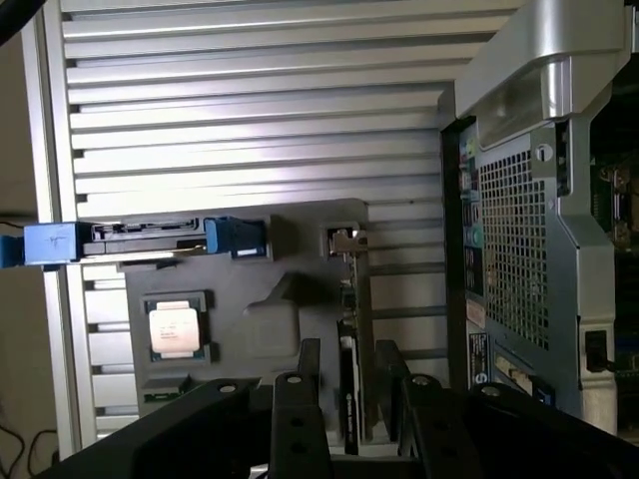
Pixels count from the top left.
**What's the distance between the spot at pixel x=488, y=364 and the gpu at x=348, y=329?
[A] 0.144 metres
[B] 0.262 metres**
[A] 0.144 metres

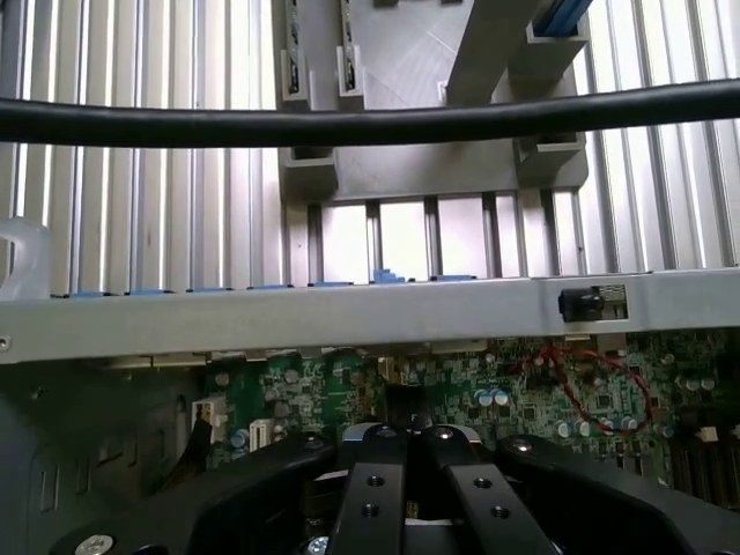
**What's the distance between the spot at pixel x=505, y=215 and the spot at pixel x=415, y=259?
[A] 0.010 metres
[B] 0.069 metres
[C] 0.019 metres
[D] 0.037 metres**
[B] 0.069 metres

